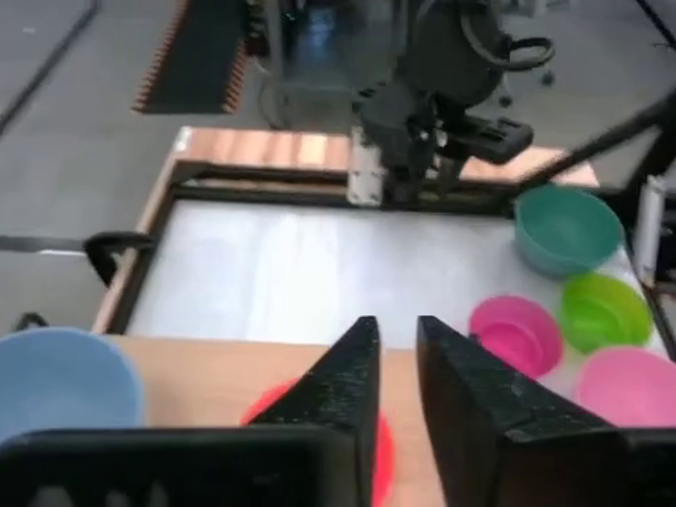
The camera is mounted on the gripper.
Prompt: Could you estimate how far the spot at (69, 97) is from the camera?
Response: 242.1 cm.

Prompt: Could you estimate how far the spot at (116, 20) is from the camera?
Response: 294.3 cm.

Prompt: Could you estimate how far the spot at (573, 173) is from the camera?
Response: 81.2 cm.

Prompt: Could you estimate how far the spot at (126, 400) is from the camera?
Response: 33.8 cm.

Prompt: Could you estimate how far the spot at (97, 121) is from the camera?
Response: 229.4 cm.

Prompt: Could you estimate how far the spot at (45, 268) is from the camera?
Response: 172.3 cm.

